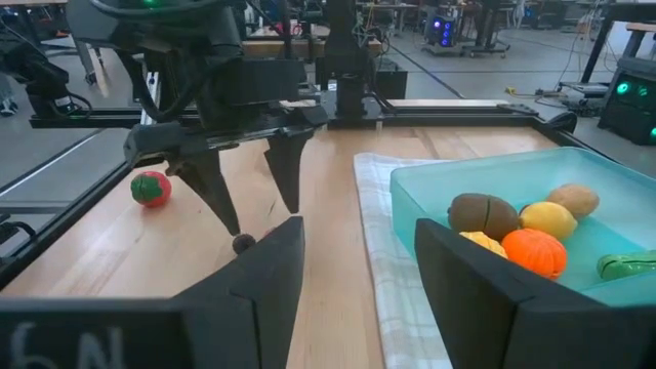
**How far in the gripper's pointing direction does the green pod lie beyond the fingertips? Give it in centimetres. Leave out the unit.**
13.6

**To get my fingers lined up with the green pod, which way and how far do I move sideways? Give it in centimetres. Leave out the unit. Count right as positive.**
23.6

